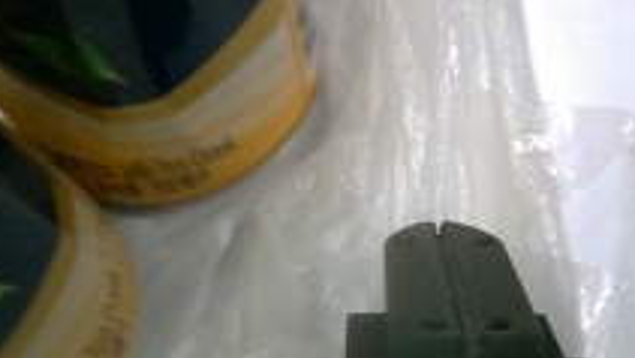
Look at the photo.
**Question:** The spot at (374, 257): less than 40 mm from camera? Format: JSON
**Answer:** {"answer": false}

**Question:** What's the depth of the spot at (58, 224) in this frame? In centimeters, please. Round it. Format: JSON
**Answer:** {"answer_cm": 10}

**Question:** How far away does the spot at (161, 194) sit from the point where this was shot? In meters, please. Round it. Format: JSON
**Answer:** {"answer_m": 0.12}

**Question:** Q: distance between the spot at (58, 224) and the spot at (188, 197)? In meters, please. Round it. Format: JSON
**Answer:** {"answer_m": 0.02}

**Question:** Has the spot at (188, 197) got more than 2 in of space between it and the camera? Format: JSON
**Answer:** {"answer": true}

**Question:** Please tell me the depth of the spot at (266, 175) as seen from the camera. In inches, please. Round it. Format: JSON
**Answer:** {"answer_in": 5}

